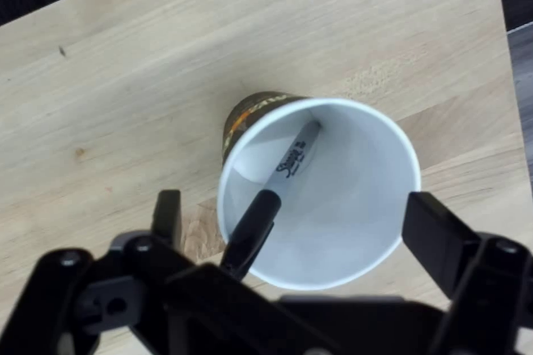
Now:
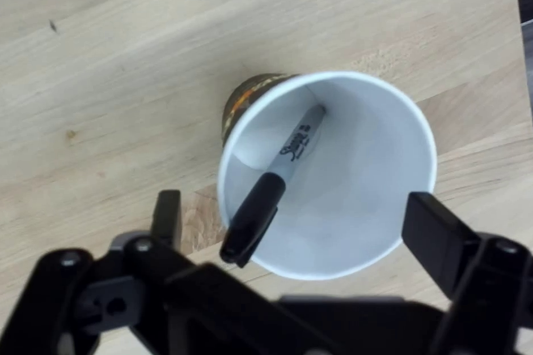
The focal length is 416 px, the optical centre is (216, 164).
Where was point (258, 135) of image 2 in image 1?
[257, 150]
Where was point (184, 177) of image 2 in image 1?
[188, 190]
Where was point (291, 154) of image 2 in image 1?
[286, 171]
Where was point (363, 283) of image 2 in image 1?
[362, 289]
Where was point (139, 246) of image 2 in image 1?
on the gripper
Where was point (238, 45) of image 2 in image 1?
[237, 65]
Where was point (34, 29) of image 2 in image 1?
[44, 54]
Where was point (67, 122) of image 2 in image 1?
[77, 140]
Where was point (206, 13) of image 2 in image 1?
[206, 36]
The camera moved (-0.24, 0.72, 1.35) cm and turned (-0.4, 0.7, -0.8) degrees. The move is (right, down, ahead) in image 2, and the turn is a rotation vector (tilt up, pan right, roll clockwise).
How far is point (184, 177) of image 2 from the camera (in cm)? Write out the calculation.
Match in image 1: (188, 190)
Lens distortion: small
With the camera's turn undone = (188, 190) rotated by (0.4, -0.7, 0.8) degrees = (183, 187)
Disparity in y = 187 - 177 = 10 px
Pixels from centre = 187 - 164 = 23 px
Depth = (focal length * move down - pixels from centre * move ahead) / disparity = (416 * 0.72 - 23 * 1.35) / 10 = (299.52 - 31.05) / 10 = 268.47 / 10 = 26.8 cm
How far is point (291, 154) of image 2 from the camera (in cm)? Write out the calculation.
Match in image 1: (286, 171)
Lens distortion: small
With the camera's turn undone = (286, 171) rotated by (0.4, -0.7, 0.8) degrees = (281, 169)
Disparity in y = 169 - 154 = 15 px
Pixels from centre = 169 - 164 = 5 px
Depth = (focal length * move down - pixels from centre * move ahead) / disparity = (416 * 0.72 - 5 * 1.35) / 15 = (299.52 - 6.75) / 15 = 292.77 / 15 = 19.5 cm
